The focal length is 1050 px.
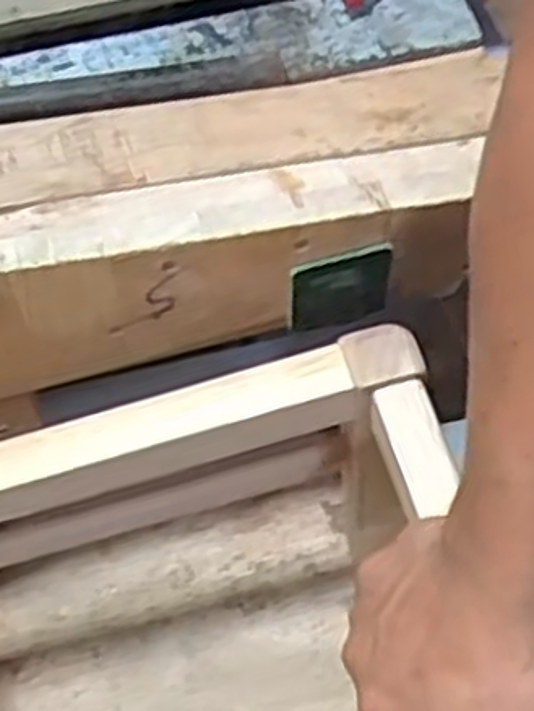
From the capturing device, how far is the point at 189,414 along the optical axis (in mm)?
559

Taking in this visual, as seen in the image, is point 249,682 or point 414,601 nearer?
point 414,601

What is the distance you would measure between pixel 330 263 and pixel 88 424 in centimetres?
15.8

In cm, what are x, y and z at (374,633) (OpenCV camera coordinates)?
(4.9, 13.0, 50.7)

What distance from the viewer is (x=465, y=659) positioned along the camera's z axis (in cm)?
46.3

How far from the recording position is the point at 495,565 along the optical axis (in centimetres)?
44.4

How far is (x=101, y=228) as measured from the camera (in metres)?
0.523

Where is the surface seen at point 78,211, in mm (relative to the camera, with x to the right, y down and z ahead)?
(-96, -73, 527)

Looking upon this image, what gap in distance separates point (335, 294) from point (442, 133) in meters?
0.106

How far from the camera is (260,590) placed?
37.00 inches

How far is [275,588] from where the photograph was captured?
94.1 cm

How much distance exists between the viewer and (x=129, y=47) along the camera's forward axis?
607 millimetres

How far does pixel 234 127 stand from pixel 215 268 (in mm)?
82

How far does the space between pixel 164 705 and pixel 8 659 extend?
0.470ft

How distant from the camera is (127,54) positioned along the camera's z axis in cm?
60.3

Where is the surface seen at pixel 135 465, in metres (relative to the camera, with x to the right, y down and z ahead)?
(-0.071, 0.059, 0.565)

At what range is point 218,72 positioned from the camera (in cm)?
57.7

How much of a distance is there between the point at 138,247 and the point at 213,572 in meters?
0.489

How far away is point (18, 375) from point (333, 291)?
7.38 inches
